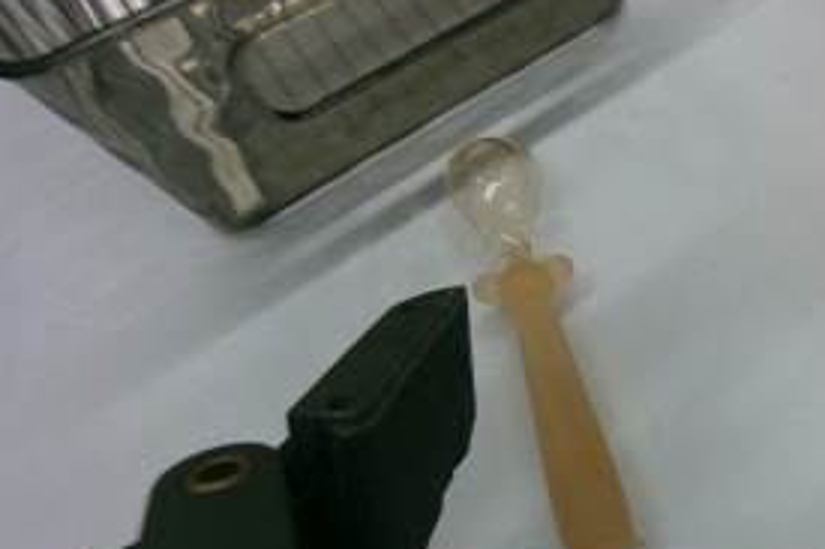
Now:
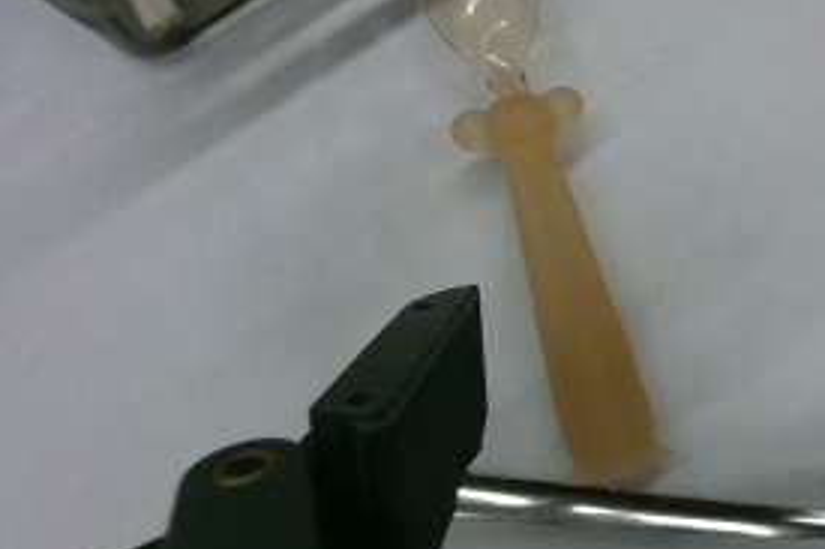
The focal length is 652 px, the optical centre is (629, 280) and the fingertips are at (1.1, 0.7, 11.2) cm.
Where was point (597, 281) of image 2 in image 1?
[584, 402]
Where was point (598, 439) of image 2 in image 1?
[585, 532]
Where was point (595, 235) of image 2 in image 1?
[583, 368]
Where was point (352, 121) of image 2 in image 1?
[392, 279]
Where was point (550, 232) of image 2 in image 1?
[548, 364]
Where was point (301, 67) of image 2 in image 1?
[353, 238]
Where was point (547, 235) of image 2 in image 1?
[545, 367]
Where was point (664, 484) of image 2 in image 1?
out of view
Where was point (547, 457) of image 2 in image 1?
out of view
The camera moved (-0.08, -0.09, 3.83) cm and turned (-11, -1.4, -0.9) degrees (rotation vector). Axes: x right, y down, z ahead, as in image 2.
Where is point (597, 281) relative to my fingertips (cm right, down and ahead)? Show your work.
Same point in image 1: (584, 402)
Lens distortion: small
Corrected for the turn = (584, 402) rotated by (11, 1.4, 0.9) degrees = (600, 275)
Parallax in y = 275 - 281 = -6 px, too small to triangulate
Depth by eye ~ 13.0 cm
Right of the camera = (x - centre x) * depth / focal length = (597 - 629) * 13.0 / 652 = -0.6 cm
Down from the camera = (y - centre y) * depth / focal length = (281 - 280) * 13.0 / 652 = 0.0 cm
Offset = (right, down, depth) - fingertips = (-0.6, 0.0, 13.0) - (1.1, 0.7, 11.2) = (-1.7, -0.7, 1.8) cm
Between the fingers? no
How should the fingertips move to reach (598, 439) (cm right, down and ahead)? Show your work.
Same point in image 1: (585, 532)
Lens distortion: small
Corrected for the turn = (585, 532) rotated by (11, 1.4, 0.9) degrees = (600, 396)
Parallax in y = 396 - 439 = -43 px
Pixels from centre = 396 - 280 = 116 px
Depth = (focal length * move down - pixels from centre * move ahead) / parallax = (652 * (-0.09) - 116 * 3.83) / (-43) = (-58.68 - 444.28) / (-43) = -502.96 / (-43) = 11.7 cm
Right of the camera = (x - centre x) * depth / focal length = (598 - 629) * 11.7 / 652 = -0.6 cm
Down from the camera = (y - centre y) * depth / focal length = (439 - 280) * 11.7 / 652 = 2.9 cm
Offset = (right, down, depth) - fingertips = (-0.6, 2.9, 11.7) - (1.1, 0.7, 11.2) = (-1.7, 2.2, 0.5) cm
Between the fingers? no
